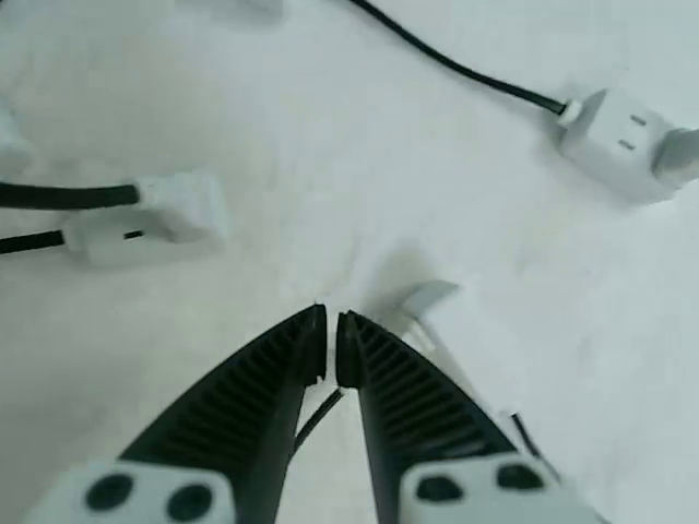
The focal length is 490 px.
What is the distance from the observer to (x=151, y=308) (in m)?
0.19

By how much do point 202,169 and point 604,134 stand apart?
158 millimetres

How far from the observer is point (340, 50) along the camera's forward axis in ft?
0.67

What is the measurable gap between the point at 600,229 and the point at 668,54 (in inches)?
3.47

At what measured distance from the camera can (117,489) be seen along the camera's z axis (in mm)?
72

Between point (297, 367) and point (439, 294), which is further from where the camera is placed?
point (439, 294)

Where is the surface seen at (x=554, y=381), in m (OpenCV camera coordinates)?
(0.088, 0.053, 0.207)

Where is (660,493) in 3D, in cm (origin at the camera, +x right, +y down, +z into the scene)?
(13.5, 10.2, 21.0)

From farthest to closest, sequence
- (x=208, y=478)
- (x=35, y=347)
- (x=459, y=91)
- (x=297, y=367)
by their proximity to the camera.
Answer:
(x=459, y=91), (x=35, y=347), (x=297, y=367), (x=208, y=478)

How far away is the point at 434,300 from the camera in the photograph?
186 mm

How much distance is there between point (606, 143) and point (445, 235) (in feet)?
0.23

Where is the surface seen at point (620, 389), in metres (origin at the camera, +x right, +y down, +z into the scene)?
(0.117, 0.057, 0.211)

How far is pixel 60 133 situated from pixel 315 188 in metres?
0.10

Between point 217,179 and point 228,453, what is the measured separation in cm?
13.1

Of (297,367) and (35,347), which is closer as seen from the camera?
(297,367)

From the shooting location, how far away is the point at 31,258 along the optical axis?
0.603 ft

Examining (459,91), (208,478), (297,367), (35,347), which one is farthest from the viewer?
(459,91)

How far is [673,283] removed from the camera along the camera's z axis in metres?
0.22

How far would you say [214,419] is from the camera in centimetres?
9.0

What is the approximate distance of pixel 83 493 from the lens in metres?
0.07

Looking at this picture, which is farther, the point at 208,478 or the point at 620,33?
the point at 620,33

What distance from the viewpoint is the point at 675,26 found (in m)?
0.22
